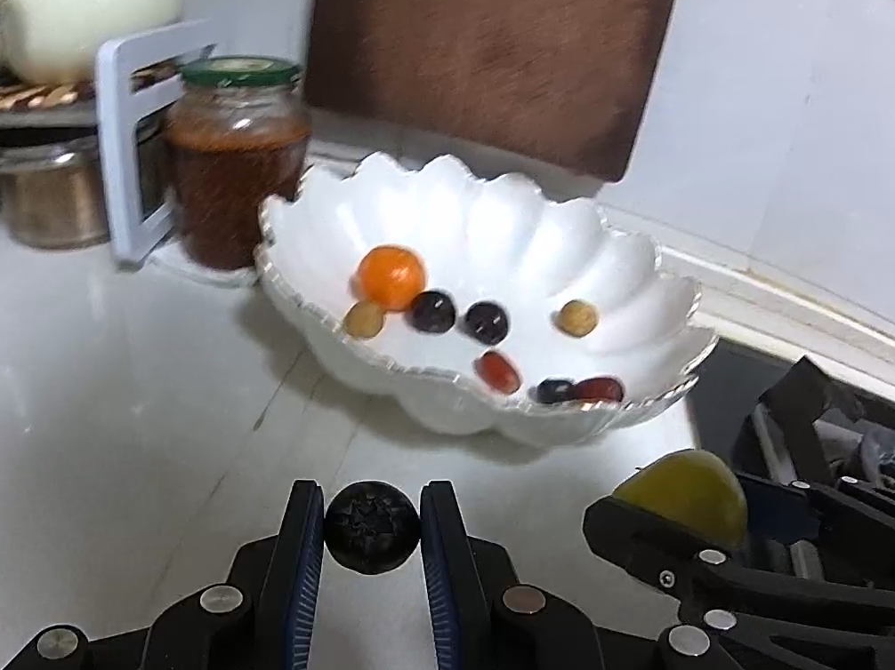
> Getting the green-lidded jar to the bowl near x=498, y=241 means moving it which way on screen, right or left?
right
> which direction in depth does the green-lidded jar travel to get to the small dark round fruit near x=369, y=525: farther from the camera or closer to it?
closer
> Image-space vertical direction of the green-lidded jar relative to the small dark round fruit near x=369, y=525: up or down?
up
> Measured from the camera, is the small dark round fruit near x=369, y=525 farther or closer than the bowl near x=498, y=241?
closer
